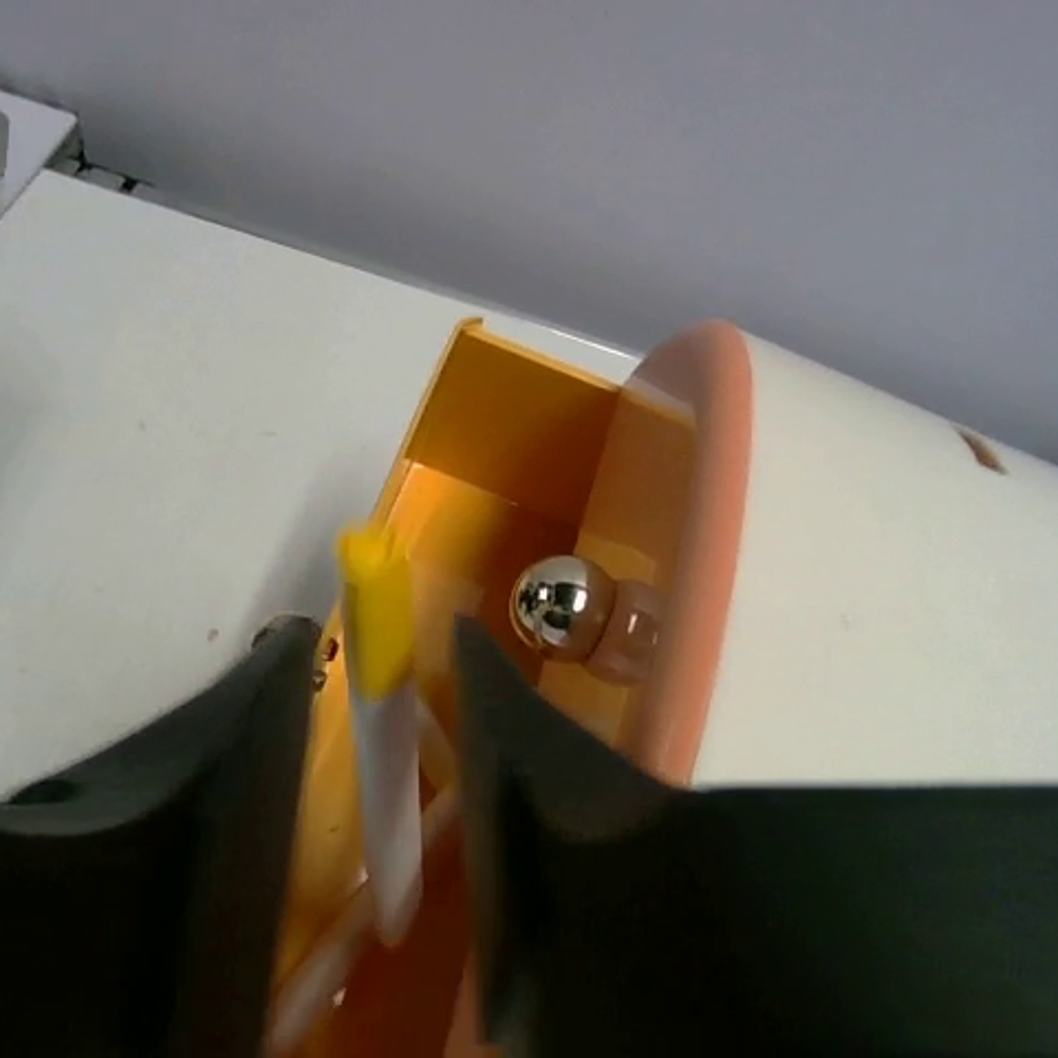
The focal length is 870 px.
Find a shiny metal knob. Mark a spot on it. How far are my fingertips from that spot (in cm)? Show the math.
Where the fingertips would meet: at (382, 638), depth ≈ 14.9 cm
Shiny metal knob: at (563, 596), depth ≈ 18.0 cm
Ahead = object depth - fingertip depth = 18.0 - 14.9 = 3.1 cm
Right of the fingertips ≈ 3.6 cm
Down from the fingertips ≈ -0.5 cm
Distance = √(ahead² + right² + down²) = √(3.1² + 3.6² + (-0.5)²) = 4.8 cm
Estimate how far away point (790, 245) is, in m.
0.50
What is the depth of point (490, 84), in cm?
46.4
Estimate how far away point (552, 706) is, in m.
0.10
